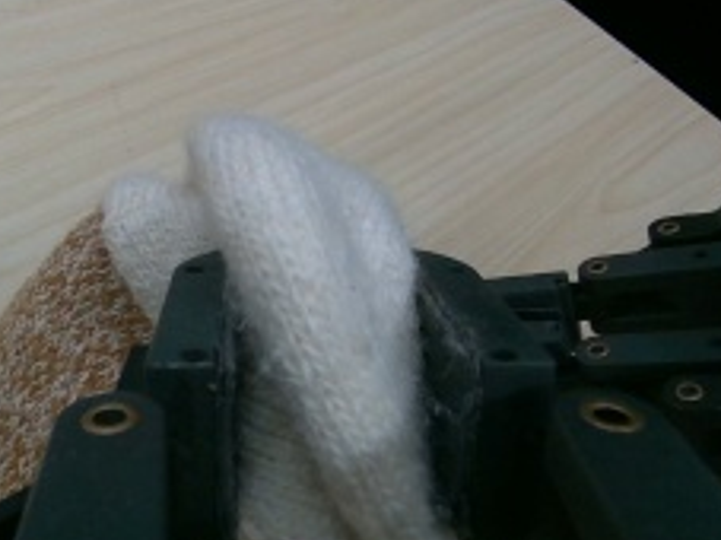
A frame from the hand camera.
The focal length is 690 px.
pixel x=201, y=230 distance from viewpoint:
4 inches
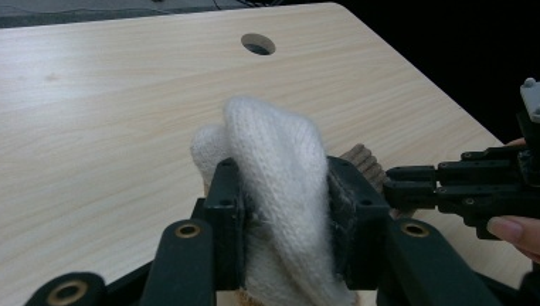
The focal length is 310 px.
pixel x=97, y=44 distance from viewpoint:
13 inches
